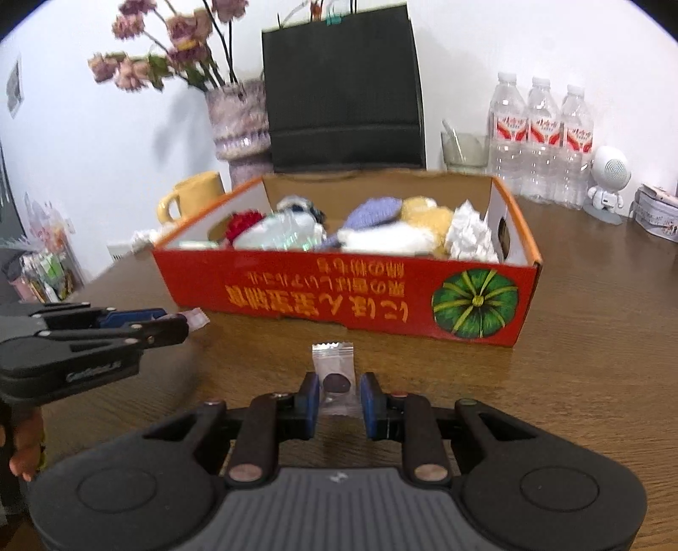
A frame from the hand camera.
the red box at column 340, row 296 distance from lens: 23.1 cm.
pixel column 207, row 291 distance from lens: 27.7 cm.
pixel column 402, row 220 distance from lens: 28.7 cm.
pixel column 206, row 347 distance from lens: 25.5 cm.
pixel column 73, row 248 distance from lens: 124.4 cm.
pixel column 429, row 370 distance from lens: 21.0 cm.
pixel column 119, row 511 depth (from camera): 3.6 cm.
pixel column 305, row 331 z-depth: 25.8 cm.
